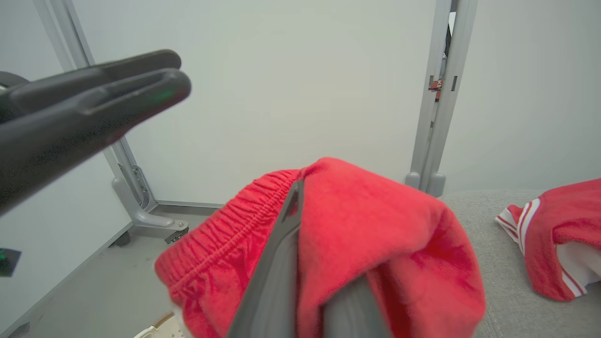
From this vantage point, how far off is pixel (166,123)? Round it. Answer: 73 cm
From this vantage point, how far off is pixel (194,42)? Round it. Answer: 60 cm
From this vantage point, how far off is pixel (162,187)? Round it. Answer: 87 cm
